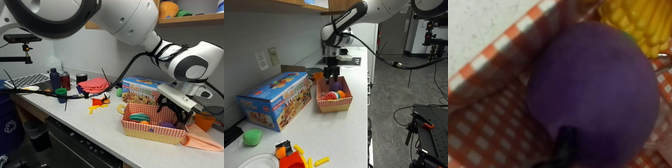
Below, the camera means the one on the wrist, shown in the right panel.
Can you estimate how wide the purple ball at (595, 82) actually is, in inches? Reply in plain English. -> The real-world width of the purple ball at (595, 82) is close to 2.5 inches.
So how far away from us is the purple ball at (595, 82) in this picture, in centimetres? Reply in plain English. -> The purple ball at (595, 82) has a depth from the camera of 14.9 centimetres.
